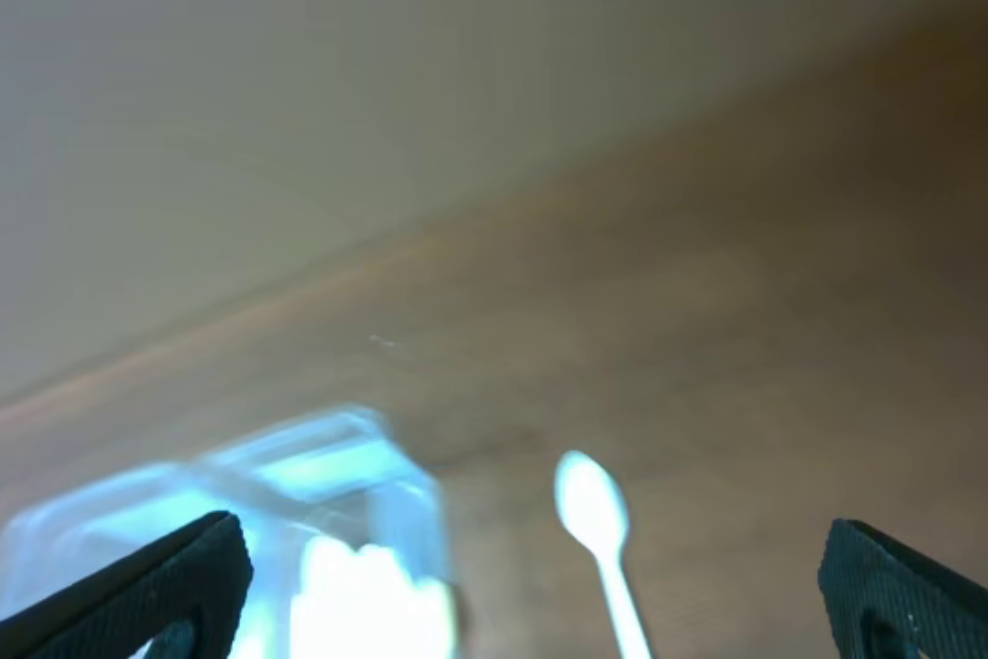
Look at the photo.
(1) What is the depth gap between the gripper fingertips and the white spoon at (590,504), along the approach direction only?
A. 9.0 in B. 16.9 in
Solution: A
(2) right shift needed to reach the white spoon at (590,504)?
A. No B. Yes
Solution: B
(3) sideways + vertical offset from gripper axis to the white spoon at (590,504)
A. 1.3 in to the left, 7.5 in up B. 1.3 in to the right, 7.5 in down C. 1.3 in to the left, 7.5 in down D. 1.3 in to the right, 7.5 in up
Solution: B
